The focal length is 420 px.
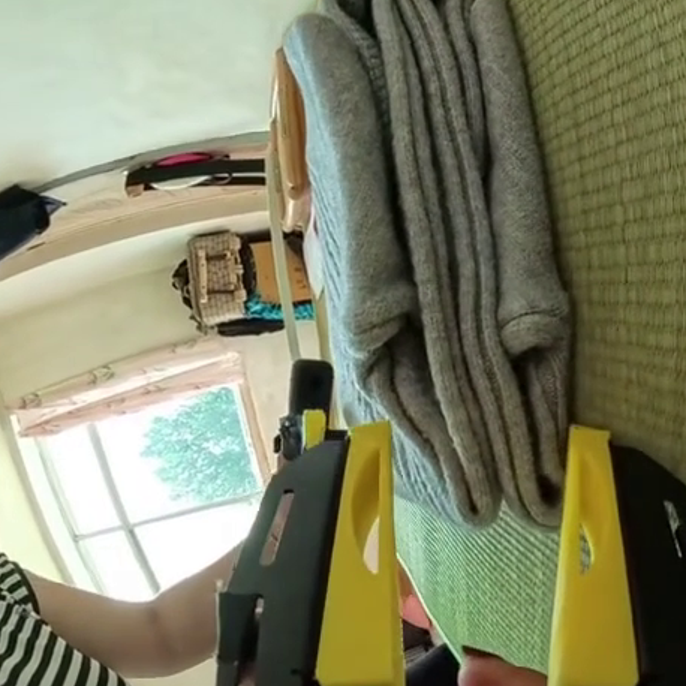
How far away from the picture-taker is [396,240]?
0.672 feet

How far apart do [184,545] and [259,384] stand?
187.5 cm

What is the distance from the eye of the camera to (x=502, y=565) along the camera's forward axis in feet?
0.861

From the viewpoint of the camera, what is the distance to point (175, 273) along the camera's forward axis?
2.965 metres

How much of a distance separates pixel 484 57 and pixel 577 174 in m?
0.087

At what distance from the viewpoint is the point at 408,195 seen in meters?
0.195

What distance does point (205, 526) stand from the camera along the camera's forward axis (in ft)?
12.690

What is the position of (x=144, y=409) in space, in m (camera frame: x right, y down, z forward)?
(-1.742, 0.488, 3.572)

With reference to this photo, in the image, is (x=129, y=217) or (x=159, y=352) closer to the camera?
(x=129, y=217)

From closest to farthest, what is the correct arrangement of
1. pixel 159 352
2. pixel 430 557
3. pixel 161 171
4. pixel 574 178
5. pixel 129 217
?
pixel 574 178 → pixel 430 557 → pixel 161 171 → pixel 129 217 → pixel 159 352

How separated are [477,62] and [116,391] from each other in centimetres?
381.1

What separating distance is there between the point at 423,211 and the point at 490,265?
0.040m

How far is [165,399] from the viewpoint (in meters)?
3.464

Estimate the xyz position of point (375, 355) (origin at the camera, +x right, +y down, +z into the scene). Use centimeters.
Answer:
(1.6, 0.6, 21.7)

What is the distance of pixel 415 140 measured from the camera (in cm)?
19.7

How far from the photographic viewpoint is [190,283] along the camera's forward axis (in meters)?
2.676

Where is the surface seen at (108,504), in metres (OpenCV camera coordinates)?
(-2.344, 1.358, 3.702)

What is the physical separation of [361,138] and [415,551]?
520 mm

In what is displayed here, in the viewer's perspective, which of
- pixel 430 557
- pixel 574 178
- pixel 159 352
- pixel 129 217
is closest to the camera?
pixel 574 178

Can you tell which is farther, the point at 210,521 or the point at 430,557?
the point at 210,521

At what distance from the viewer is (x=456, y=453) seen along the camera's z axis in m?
0.192

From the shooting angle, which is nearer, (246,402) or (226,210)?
(226,210)

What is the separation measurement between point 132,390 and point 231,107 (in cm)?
289.1
